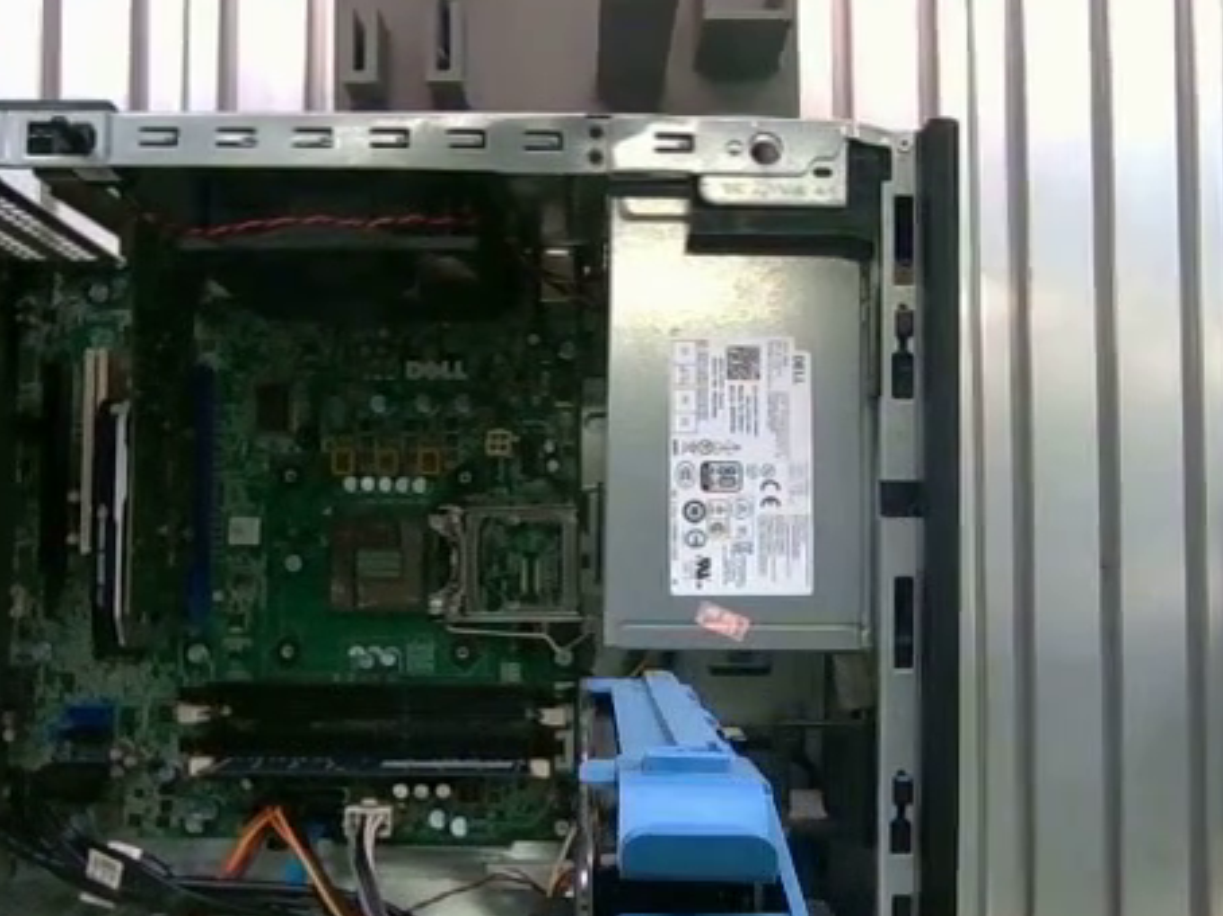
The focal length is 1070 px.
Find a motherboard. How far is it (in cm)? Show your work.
Pixel: (300, 559)
Opposite edges: (13, 547), (581, 572)
Size in pixels = √((581 - 13)² + (572 - 547)²) = 569 px
Real size ≈ 24.5 cm
Distance from the camera = focal length × real size / size in pixels = 1070 × 24.5 / 569 = 46.1 cm
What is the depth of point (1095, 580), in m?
0.481
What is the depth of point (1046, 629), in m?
0.480
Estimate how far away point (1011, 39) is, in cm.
48.9
